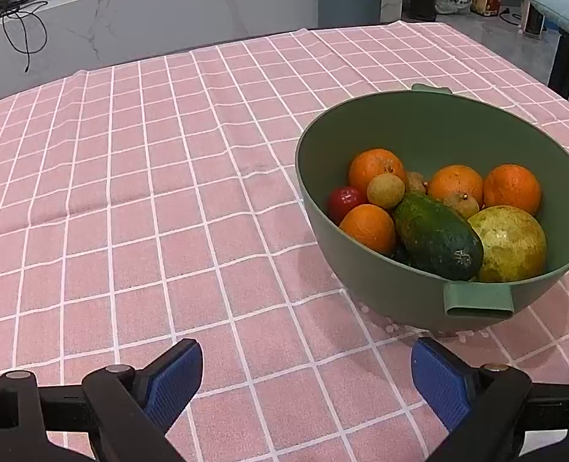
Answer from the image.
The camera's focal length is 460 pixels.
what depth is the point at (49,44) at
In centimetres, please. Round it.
It's about 147 centimetres away.
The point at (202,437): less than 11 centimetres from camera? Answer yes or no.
No
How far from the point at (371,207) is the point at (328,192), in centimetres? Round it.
It comes to 4 centimetres.
